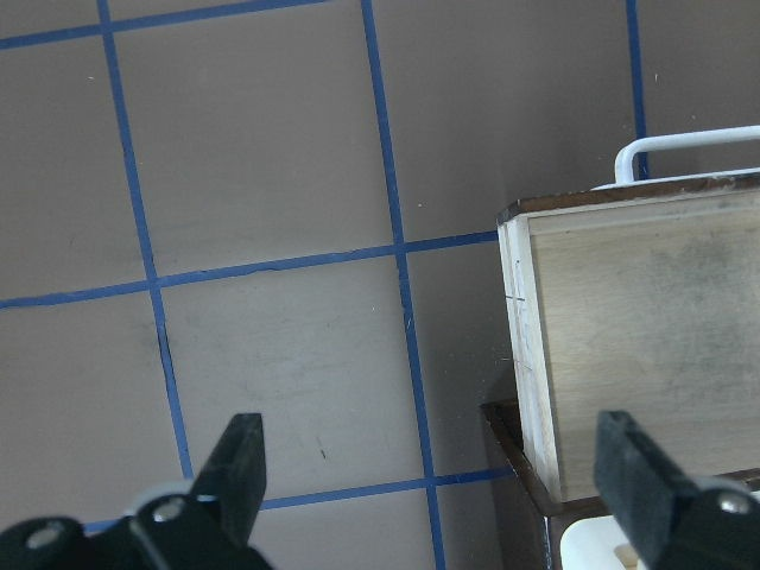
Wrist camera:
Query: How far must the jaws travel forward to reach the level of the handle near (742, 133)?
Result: Roughly 10.0 in ahead of the tips.
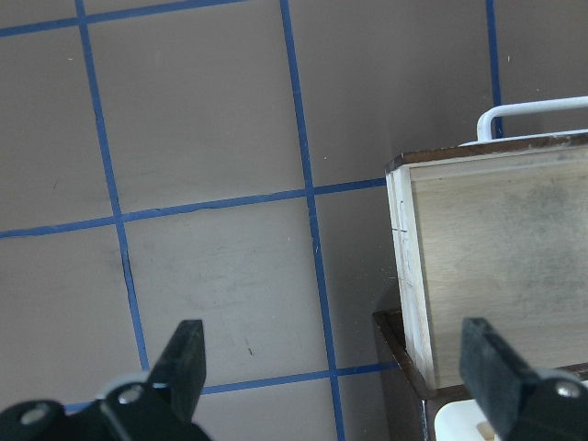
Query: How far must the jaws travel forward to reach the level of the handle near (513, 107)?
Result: Roughly 9.8 in ahead of the tips.
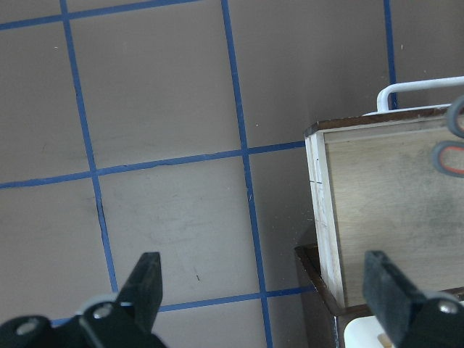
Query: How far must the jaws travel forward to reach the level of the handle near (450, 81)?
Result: Roughly 9.9 in ahead of the tips.
